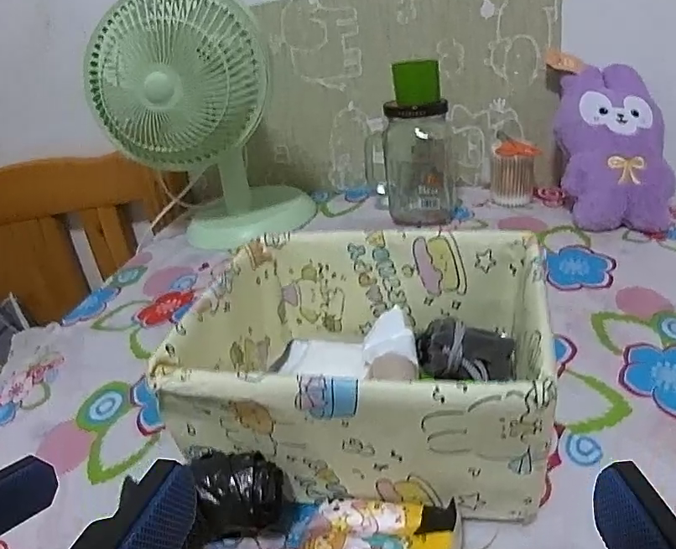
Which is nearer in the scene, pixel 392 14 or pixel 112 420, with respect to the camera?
pixel 112 420

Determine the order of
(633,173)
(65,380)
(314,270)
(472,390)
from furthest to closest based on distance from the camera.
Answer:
(633,173) > (65,380) > (314,270) > (472,390)

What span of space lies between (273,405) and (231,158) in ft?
1.525

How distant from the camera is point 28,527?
0.275m

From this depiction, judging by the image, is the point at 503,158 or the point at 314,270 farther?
the point at 503,158

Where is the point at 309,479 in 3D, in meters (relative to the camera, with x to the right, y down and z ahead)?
(-0.016, 0.105, 0.252)

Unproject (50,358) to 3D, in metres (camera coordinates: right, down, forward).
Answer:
(-0.292, 0.077, 0.459)

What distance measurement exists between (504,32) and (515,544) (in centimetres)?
59.1

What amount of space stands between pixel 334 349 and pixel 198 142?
28.8 centimetres

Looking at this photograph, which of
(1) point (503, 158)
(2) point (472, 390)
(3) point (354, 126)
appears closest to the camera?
(2) point (472, 390)

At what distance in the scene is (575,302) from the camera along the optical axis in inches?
16.07

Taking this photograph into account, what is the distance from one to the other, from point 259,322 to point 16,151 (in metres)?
0.808

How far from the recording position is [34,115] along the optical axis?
0.802 m

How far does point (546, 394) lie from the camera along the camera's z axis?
0.625 feet

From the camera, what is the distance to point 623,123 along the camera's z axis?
19.81 inches

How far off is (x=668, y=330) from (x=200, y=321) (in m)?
0.349

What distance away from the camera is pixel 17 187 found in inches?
33.69

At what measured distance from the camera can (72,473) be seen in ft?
1.044

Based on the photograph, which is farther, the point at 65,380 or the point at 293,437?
the point at 65,380

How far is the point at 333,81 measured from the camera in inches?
26.64

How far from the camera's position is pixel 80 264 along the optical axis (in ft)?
3.075

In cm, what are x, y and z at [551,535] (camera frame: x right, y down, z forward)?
(10.8, 13.4, 22.6)

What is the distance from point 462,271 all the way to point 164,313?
0.310 m
